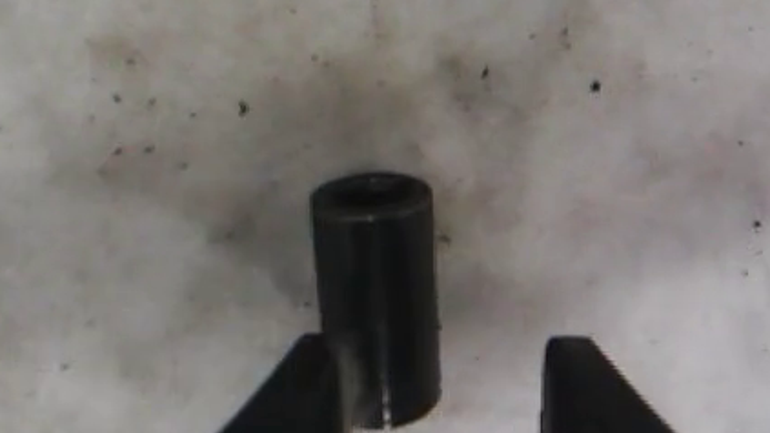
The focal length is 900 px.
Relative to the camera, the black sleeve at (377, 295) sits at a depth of 126 millimetres.
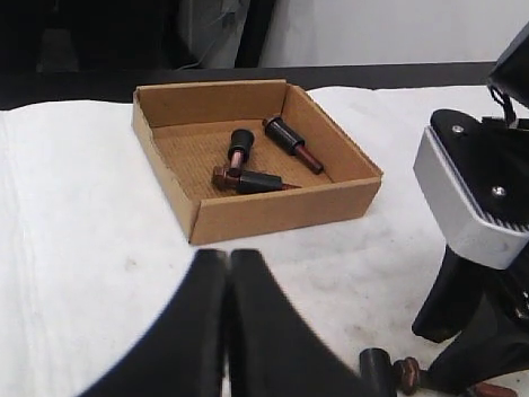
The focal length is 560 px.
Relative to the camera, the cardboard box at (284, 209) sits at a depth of 395 millimetres.
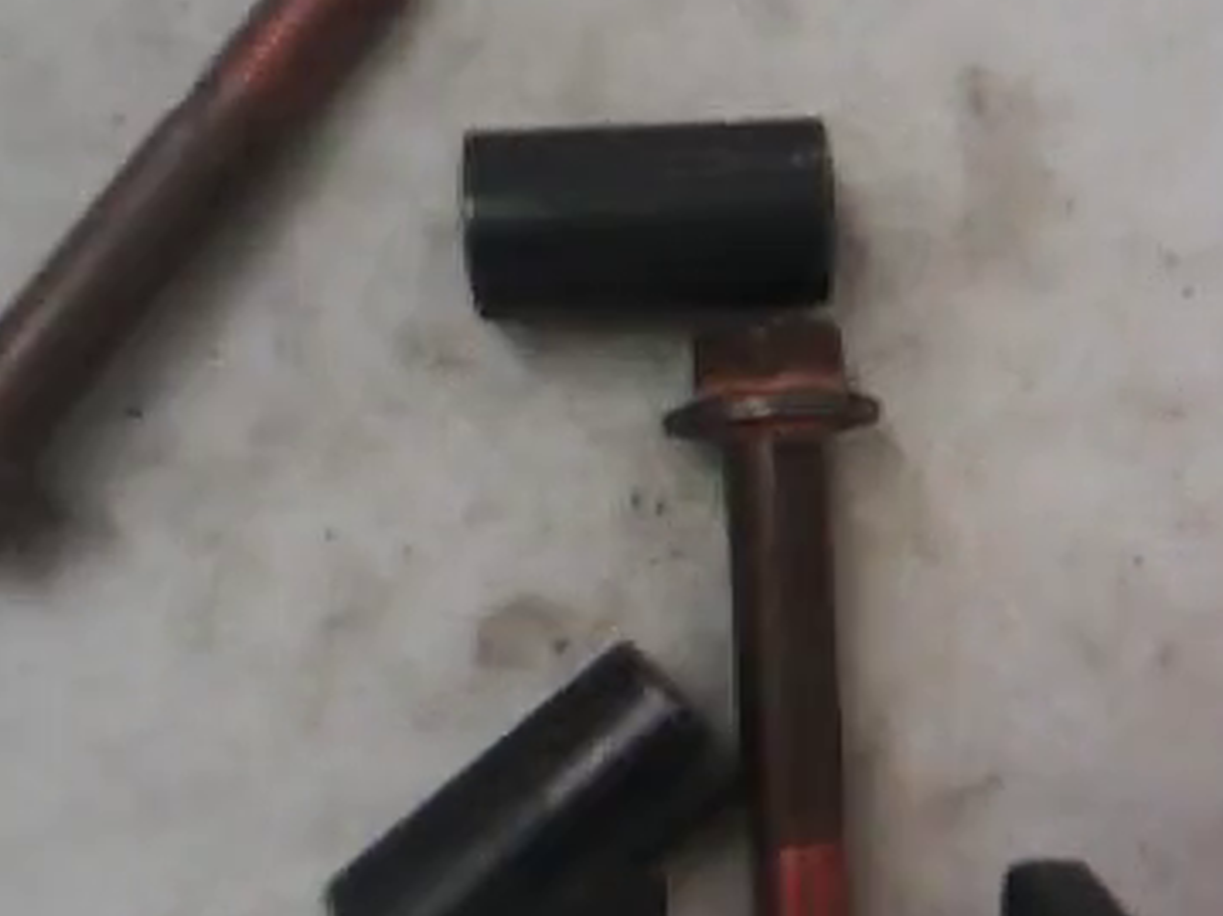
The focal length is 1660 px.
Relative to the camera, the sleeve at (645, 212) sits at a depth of 152 millimetres.
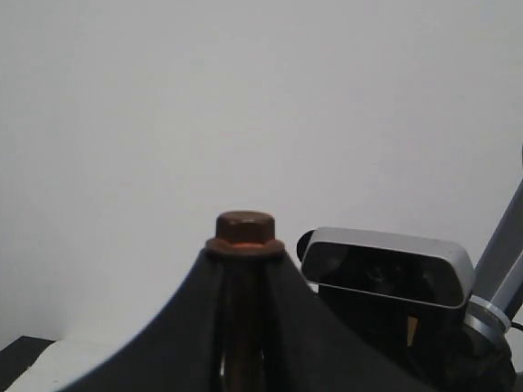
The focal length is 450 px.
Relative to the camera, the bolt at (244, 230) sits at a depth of 107 millimetres.
